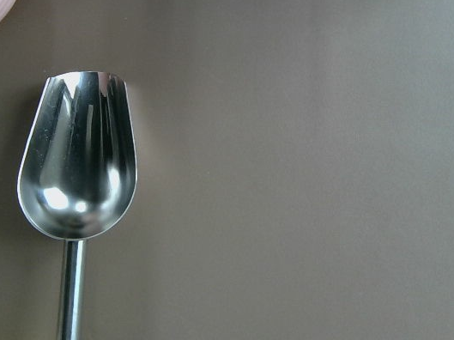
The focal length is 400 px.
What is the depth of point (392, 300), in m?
0.35
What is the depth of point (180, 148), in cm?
36.0
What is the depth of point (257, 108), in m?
0.36
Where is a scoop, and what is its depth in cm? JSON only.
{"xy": [77, 177], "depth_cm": 34.0}
